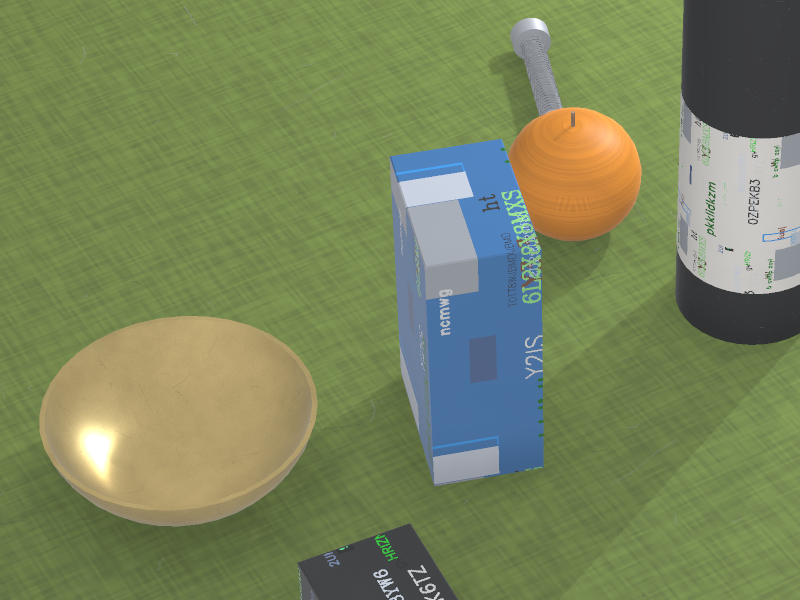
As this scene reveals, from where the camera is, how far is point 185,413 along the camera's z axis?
1.75 meters

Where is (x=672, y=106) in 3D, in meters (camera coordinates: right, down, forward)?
(0.174, -0.123, 1.952)

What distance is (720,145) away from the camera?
1.69 m

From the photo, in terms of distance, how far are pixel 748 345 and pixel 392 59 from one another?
351 millimetres

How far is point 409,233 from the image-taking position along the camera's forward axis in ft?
5.37

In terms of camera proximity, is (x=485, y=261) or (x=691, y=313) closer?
(x=485, y=261)

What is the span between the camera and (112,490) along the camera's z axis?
170.7cm

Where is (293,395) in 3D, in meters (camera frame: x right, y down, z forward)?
(-0.060, 0.054, 1.724)

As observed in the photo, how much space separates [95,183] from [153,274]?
0.318 ft

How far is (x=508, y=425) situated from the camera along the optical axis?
1.69 metres

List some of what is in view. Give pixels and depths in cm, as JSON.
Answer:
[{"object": "bolt", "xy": [537, 62], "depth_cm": 196.0}, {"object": "box", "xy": [469, 310], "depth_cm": 162.6}]

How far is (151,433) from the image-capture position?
174.4 centimetres

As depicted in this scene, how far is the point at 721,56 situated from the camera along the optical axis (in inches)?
65.11

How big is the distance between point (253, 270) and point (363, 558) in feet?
0.94

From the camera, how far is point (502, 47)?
6.578 feet

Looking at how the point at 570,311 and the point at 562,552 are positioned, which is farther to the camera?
the point at 570,311

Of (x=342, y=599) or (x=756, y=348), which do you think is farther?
(x=756, y=348)

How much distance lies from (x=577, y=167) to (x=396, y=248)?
6.16 inches
